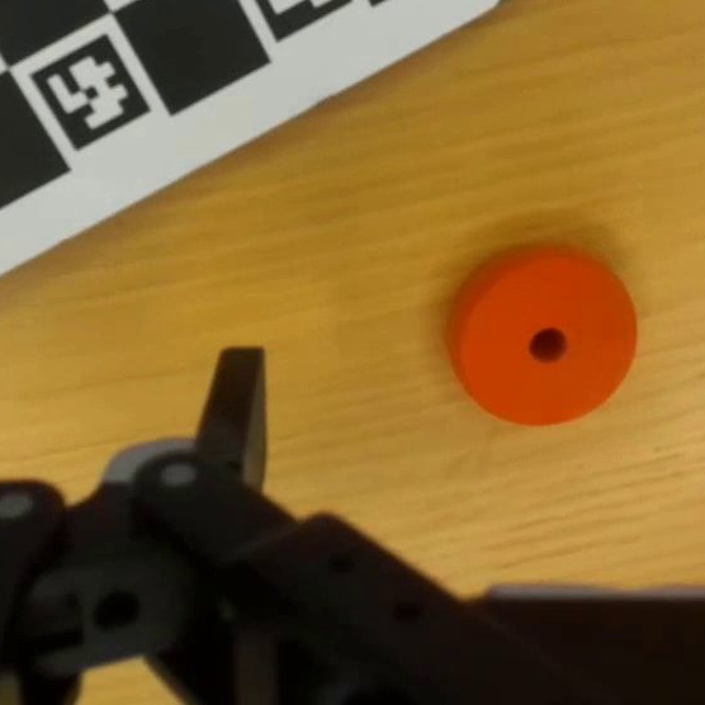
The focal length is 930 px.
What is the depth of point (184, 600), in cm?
11.5
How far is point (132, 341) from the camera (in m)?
0.19
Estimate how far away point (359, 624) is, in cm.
8.3
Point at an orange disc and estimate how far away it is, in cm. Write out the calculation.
Location: (544, 316)
Edges: (448, 336), (635, 336)
Apparent size = 635 − 448 = 187 px
Actual size ≈ 3.7 cm
Distance from the camera = focal length × actual size ÷ apparent size = 930 × 3.7 ÷ 187 = 18.4 cm
